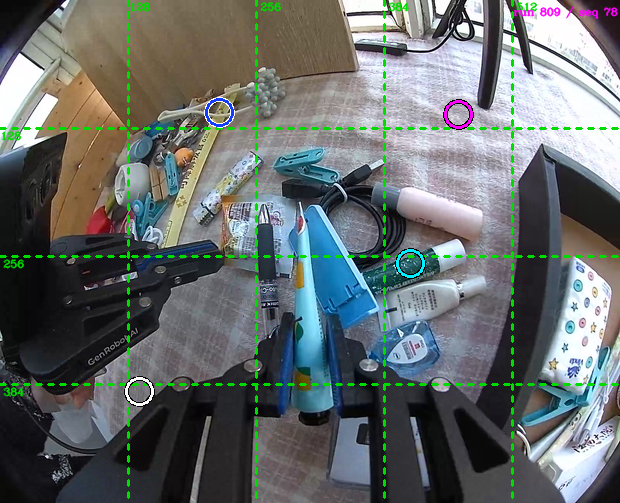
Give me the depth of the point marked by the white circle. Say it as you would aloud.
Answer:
nineteen centimetres
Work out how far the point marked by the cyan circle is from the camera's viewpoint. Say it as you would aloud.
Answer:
twelve centimetres
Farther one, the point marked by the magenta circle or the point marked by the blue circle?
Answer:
the point marked by the blue circle
